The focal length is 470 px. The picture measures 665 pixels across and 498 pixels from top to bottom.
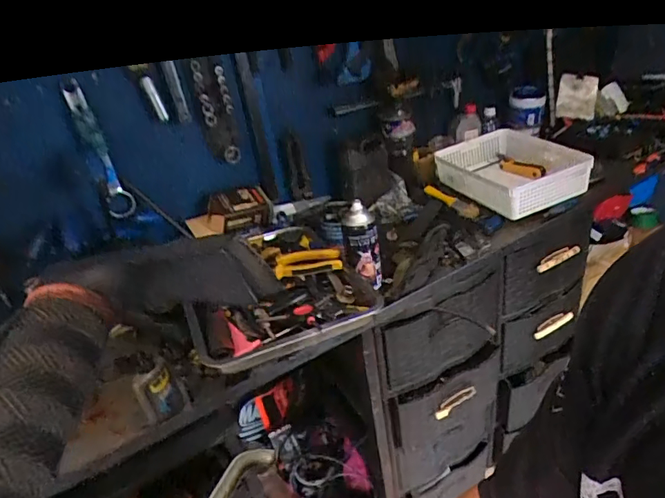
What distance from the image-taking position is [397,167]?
1.282 m

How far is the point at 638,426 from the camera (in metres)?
0.218

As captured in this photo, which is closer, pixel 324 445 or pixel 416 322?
pixel 416 322

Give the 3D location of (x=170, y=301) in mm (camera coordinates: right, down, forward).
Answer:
(-346, 113, 1048)

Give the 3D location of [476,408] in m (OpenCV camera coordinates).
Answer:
(0.376, 0.416, 1.208)

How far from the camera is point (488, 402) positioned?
1.237m

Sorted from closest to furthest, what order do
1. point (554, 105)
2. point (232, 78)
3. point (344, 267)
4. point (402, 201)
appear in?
point (344, 267), point (232, 78), point (402, 201), point (554, 105)

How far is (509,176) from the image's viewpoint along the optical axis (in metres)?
1.255

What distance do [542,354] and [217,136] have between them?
101.0cm

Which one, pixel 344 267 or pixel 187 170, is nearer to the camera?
pixel 344 267

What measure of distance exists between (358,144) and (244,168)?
0.884 feet

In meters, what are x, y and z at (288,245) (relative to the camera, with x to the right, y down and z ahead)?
(-0.093, -0.007, 1.032)

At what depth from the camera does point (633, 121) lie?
1325 millimetres

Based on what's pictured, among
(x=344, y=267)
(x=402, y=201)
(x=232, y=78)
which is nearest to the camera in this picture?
(x=344, y=267)

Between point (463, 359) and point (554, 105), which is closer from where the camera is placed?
point (463, 359)

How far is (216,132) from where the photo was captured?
1.020 metres

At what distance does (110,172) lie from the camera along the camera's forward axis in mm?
916

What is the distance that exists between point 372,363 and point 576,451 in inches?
27.02

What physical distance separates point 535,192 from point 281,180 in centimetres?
58.5

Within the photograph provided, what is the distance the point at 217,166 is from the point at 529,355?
0.936 meters

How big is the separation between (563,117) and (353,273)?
0.987 meters

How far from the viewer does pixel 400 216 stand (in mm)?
1167

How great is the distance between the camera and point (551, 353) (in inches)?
50.94
